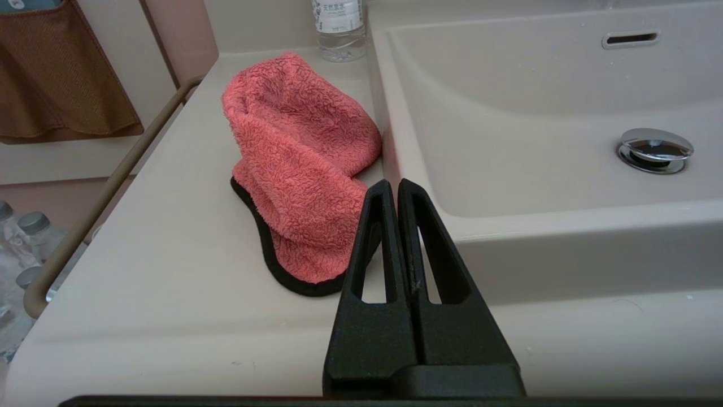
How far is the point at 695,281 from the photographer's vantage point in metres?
0.19

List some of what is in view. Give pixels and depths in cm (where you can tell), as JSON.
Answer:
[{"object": "coral-pink towel", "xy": [296, 164], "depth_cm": 19.5}, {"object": "beige sink basin", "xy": [536, 113], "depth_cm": 46.1}, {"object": "clear water bottle", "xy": [339, 28]}]

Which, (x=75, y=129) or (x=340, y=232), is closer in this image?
(x=340, y=232)

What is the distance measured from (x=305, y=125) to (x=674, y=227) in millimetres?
212

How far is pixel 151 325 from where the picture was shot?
0.21 meters

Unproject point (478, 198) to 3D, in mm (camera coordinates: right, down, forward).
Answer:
(104, -8, 327)

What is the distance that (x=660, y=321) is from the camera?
0.18 metres

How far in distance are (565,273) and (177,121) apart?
15.26 inches

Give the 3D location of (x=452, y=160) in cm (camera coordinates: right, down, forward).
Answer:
(9.2, -4.9, 37.7)

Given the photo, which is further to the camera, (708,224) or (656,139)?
(656,139)

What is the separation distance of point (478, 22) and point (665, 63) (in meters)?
0.23

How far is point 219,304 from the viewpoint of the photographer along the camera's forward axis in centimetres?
21.6

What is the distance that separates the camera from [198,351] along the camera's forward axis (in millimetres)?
195

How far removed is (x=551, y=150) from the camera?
40.0 centimetres

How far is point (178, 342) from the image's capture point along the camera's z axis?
0.656 feet

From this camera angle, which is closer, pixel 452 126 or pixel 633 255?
pixel 633 255

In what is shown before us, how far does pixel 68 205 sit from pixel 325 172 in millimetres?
773

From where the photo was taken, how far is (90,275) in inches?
9.49
